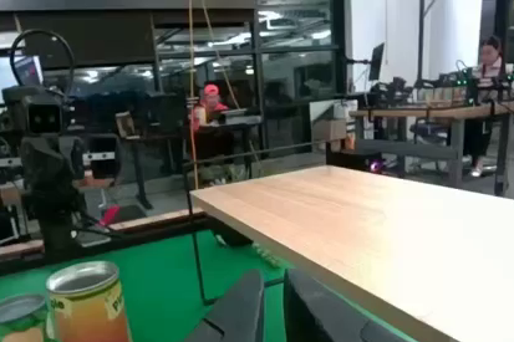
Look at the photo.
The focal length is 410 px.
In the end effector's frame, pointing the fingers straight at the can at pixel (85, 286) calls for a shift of 6.3 inches left and 5.2 inches down.
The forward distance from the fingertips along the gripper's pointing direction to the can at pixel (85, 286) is 9.5 inches.
